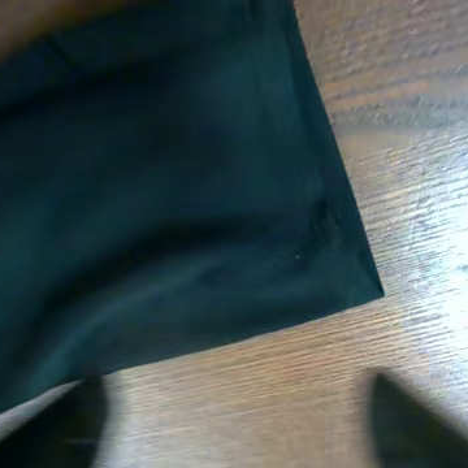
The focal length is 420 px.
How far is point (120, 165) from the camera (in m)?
0.150
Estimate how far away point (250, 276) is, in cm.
16.3
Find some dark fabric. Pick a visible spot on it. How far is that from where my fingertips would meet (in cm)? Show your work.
Where the fingertips would meet: pixel (237, 387), depth: about 9.5 cm
Dark fabric: pixel (92, 220), depth: about 16.0 cm
Ahead = object depth - fingertip depth = 16.0 - 9.5 = 6.5 cm
Right of the fingertips: about -5.5 cm
Down from the fingertips: about -4.0 cm
Straight-line distance = sqrt(ahead^2 + right^2 + down^2) = sqrt(6.5^2 + (-5.5)^2 + (-4.0)^2) = 9.4 cm
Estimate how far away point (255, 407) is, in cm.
19.6
